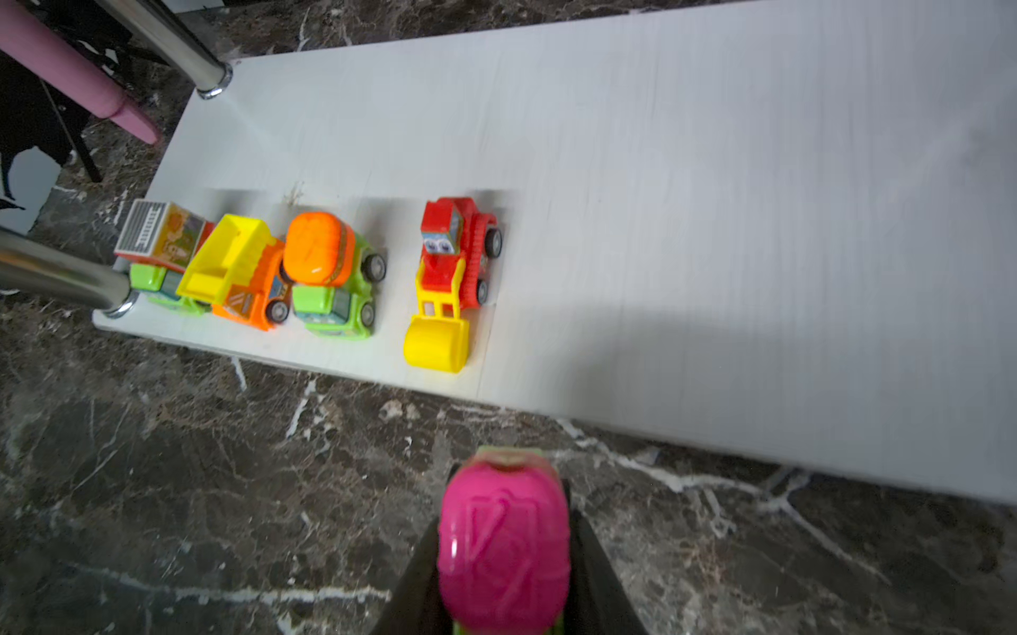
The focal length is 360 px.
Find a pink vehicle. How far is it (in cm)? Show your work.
Pixel: (503, 530)
Edge pixels: (439, 541), (569, 541)
Apparent size = 569 − 439 = 130 px
Real size ≈ 2.5 cm
Distance = focal length × real size ÷ apparent size = 360 × 2.5 ÷ 130 = 6.9 cm
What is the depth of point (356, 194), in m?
0.202
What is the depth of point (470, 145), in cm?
19.2
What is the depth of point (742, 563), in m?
0.169
